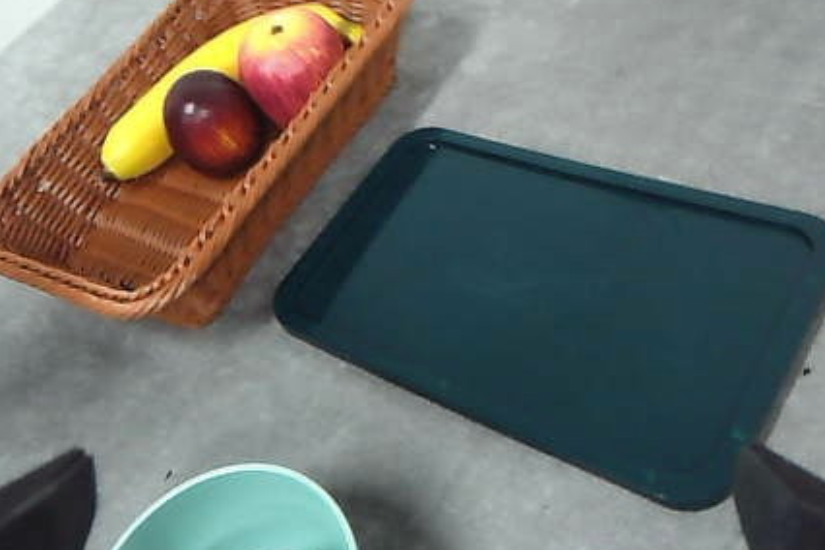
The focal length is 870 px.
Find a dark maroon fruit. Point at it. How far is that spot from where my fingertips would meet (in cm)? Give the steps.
Where the fingertips would meet: pixel (421, 474), depth ≈ 12.3 cm
Dark maroon fruit: pixel (215, 122), depth ≈ 53.4 cm
Ahead = object depth - fingertip depth = 53.4 - 12.3 = 41.1 cm
Right of the fingertips ≈ -12.2 cm
Down from the fingertips ≈ -11.6 cm
Straight-line distance = √(ahead² + right² + down²) = √(41.1² + (-12.2)² + (-11.6)²) = 44.4 cm
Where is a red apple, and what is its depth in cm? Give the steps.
Position in the image: (287, 61)
Edge pixels: (253, 96), (324, 17)
Apparent size = √((324 - 253)² + (96 - 17)²) = 106 px
Real size ≈ 6.7 cm
Distance = focal length · real size / apparent size = 870 · 6.7 / 106 = 55.0 cm
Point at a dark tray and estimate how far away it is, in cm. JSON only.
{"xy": [564, 303], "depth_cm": 43.8}
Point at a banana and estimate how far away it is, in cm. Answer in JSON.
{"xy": [142, 136], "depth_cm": 56.5}
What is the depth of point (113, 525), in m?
0.443
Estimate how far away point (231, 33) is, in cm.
60.2
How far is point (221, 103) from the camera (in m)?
0.535
